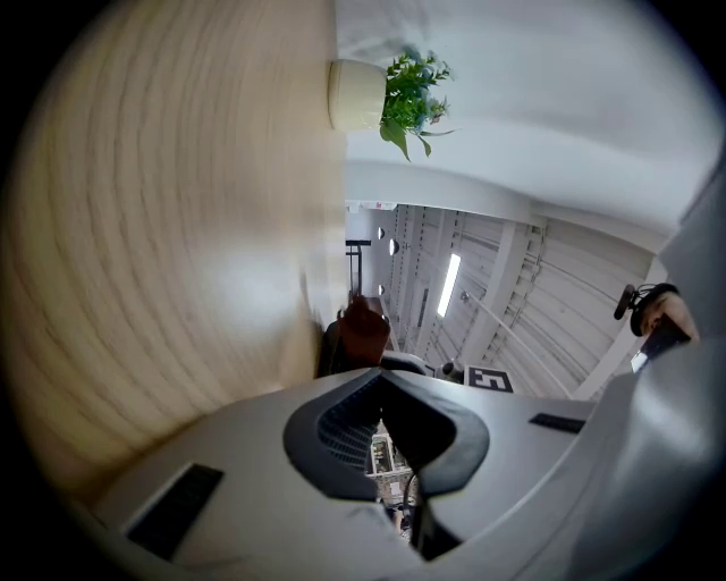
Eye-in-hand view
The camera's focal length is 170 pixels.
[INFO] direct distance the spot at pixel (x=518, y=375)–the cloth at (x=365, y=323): 9.6 ft
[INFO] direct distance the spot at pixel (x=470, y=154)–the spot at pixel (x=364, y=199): 2.5 ft
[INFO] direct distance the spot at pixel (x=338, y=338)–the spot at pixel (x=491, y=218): 10.3 ft
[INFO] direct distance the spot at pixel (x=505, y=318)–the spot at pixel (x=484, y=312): 1.2 ft
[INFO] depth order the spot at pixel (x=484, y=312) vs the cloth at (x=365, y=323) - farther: The spot at pixel (x=484, y=312)
